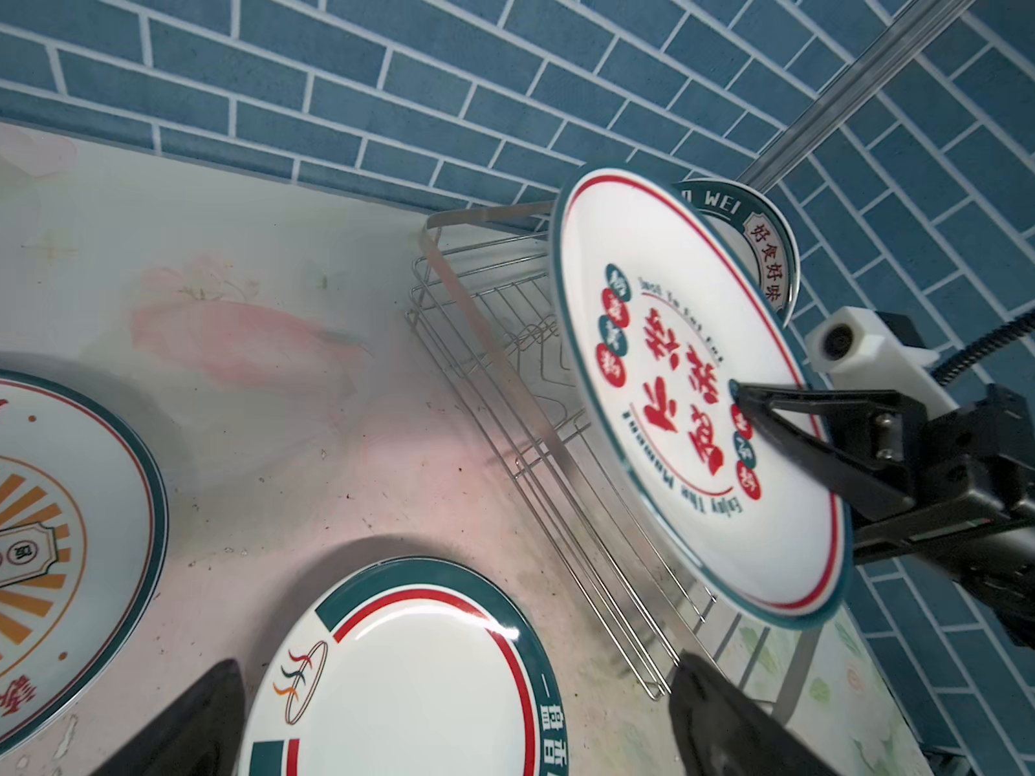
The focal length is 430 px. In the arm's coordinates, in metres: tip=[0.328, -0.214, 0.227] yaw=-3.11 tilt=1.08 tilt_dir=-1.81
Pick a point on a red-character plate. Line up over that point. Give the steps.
Red-character plate: pixel (753, 521)
Where the gripper would land: (293, 701)
Offset right in the picture ≈ 0.143 m
Offset up in the picture ≈ 0.055 m
Picture right, in the arm's axes = (cos(yaw), sin(yaw)) = (cos(-3.11), sin(-3.11)) = (-1.000, -0.032)
Picture up, in the arm's axes = (-sin(yaw), cos(yaw)) = (0.032, -1.000)
Move = offset right * picture right + offset up * picture up = 0.143 * (-1.000, -0.032) + 0.055 * (0.032, -1.000) = (-0.141, -0.060) m
Goal = tip + move = (0.328, -0.214) + (-0.141, -0.060) = (0.187, -0.274) m
Length of the move = sqrt((-0.141)^2 + (-0.060)^2) = 0.153 m
Lined up already (within 0.02 m)? 0.153 >= 0.02, so no
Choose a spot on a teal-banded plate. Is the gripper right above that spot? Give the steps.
Teal-banded plate: pixel (409, 683)
Where the gripper would land: (293, 701)
Offset right in the picture ≈ 0.074 m
Offset up in the picture ≈ 0.010 m
Picture right, in the arm's axes = (cos(yaw), sin(yaw)) = (cos(-3.11), sin(-3.11)) = (-1.000, -0.032)
Picture up, in the arm's axes = (-sin(yaw), cos(yaw)) = (0.032, -1.000)
Move = offset right * picture right + offset up * picture up = 0.074 * (-1.000, -0.032) + 0.010 * (0.032, -1.000) = (-0.074, -0.012) m
Goal = tip + move = (0.328, -0.214) + (-0.074, -0.012) = (0.254, -0.226) m
Length of the move = sqrt((-0.074)^2 + (-0.012)^2) = 0.075 m
Lined up (within 0.02 m)? 0.075 >= 0.02, so no
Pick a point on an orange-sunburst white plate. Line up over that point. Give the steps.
Orange-sunburst white plate: pixel (8, 494)
Where the gripper would land: (293, 701)
Offset right in the picture ≈ -0.157 m
Offset up in the picture ≈ 0.085 m
Picture right, in the arm's axes = (cos(yaw), sin(yaw)) = (cos(-3.11), sin(-3.11)) = (-1.000, -0.032)
Picture up, in the arm's axes = (-sin(yaw), cos(yaw)) = (0.032, -1.000)
Move = offset right * picture right + offset up * picture up = -0.157 * (-1.000, -0.032) + 0.085 * (0.032, -1.000) = (0.160, -0.080) m
Goal = tip + move = (0.328, -0.214) + (0.160, -0.080) = (0.488, -0.294) m
Length of the move = sqrt(0.160^2 + (-0.080)^2) = 0.179 m
Lined up already (within 0.02 m)? 0.179 >= 0.02, so no
